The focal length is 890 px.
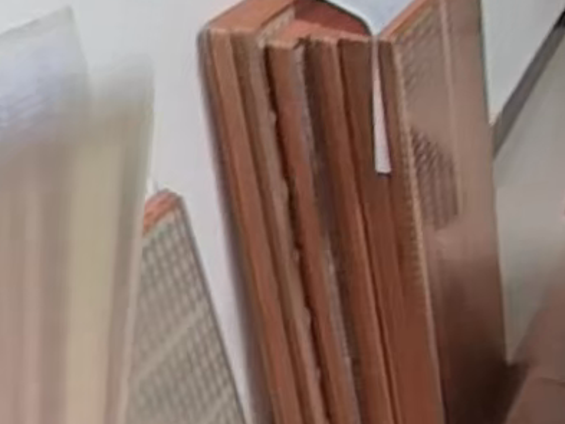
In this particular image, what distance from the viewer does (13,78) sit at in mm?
608

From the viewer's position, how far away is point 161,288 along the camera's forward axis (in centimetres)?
66.5

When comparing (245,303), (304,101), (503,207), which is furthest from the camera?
(503,207)

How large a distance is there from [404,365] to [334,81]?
1.022 ft

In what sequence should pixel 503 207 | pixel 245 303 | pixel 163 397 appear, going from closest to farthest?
pixel 163 397, pixel 245 303, pixel 503 207

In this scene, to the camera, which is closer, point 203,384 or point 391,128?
point 203,384

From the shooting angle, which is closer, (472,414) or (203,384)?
(203,384)

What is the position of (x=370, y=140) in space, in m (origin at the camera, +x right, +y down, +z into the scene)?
(0.080, -0.065, 0.814)

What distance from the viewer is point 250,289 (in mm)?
909

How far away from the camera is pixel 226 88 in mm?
811

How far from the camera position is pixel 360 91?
2.626ft

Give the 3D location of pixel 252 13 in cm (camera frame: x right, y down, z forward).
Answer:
(-2.8, -18.2, 82.8)

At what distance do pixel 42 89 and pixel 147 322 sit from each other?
0.182 m

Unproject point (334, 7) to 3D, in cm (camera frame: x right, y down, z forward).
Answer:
(4.8, -18.9, 83.5)

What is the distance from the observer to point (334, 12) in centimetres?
82.8

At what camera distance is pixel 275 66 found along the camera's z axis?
2.616 ft

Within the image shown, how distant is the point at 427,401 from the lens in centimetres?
93.7

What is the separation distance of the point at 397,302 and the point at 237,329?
0.549 feet

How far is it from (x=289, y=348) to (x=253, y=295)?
7.0 cm

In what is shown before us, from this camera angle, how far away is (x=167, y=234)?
2.183 feet

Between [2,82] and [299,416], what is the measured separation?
20.55 inches

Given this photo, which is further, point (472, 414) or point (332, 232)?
point (472, 414)

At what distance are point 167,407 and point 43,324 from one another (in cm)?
52.0
